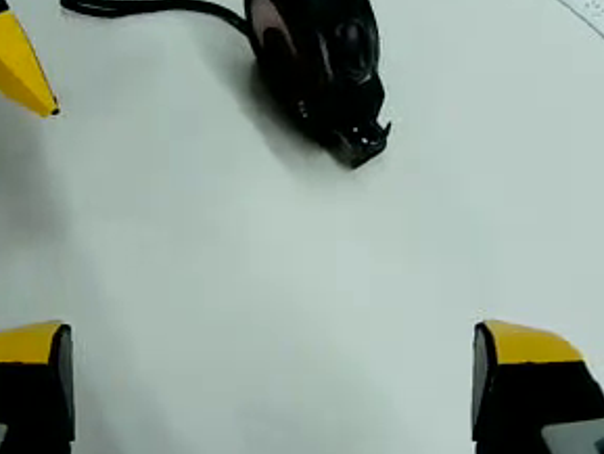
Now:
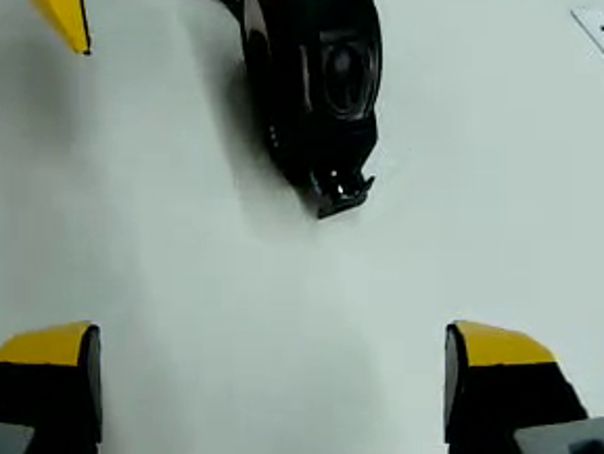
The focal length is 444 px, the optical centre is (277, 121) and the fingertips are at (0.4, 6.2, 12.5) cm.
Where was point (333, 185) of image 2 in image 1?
[358, 139]
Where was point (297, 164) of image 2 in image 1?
[323, 129]
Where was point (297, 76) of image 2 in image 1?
[318, 53]
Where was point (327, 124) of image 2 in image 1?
[340, 92]
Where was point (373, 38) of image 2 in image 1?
[367, 14]
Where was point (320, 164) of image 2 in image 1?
[342, 124]
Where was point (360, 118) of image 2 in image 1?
[368, 79]
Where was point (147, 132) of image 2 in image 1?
[176, 138]
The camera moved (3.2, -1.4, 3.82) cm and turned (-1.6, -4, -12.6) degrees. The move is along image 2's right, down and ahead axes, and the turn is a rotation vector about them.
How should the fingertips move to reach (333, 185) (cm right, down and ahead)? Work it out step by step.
In image 1: (358, 139)
Lens distortion: small
With the camera's turn undone = (358, 139) rotated by (1.6, 4, 12.6) degrees = (385, 148)
Shift in x = 385 - 333 = 52 px
Pixels from centre = 385 - 277 = 108 px
Depth = (focal length * move right - pixels from centre * move ahead) / shift = (444 * 3.2 - 108 * 3.82) / 52 = (1420.8 - 412.56) / 52 = 1008.24 / 52 = 19.4 cm
Right of the camera = (x - centre x) * depth / focal length = (333 - 277) * 19.4 / 444 = 2.4 cm
Down from the camera = (y - centre y) * depth / focal length = (185 - 121) * 19.4 / 444 = 2.8 cm
From the fingertips = (right, down, depth) - fingertips = (2.4, 2.8, 19.4) - (0.4, 6.2, 12.5) = (2.0, -3.4, 6.9) cm
Between the fingers? no
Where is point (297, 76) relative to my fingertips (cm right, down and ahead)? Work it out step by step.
In image 1: (318, 53)
Lens distortion: small
With the camera's turn undone = (318, 53) rotated by (1.6, 4, 12.6) degrees = (365, 54)
Shift in x = 365 - 297 = 68 px
Pixels from centre = 365 - 277 = 88 px
Depth = (focal length * move right - pixels from centre * move ahead) / shift = (444 * 3.2 - 88 * 3.82) / 68 = (1420.8 - 336.16) / 68 = 1084.64 / 68 = 16.0 cm
Right of the camera = (x - centre x) * depth / focal length = (297 - 277) * 16.0 / 444 = 0.7 cm
Down from the camera = (y - centre y) * depth / focal length = (76 - 121) * 16.0 / 444 = -1.6 cm
From the fingertips = (right, down, depth) - fingertips = (0.7, -1.6, 16.0) - (0.4, 6.2, 12.5) = (0.3, -7.8, 3.5) cm
Between the fingers? no
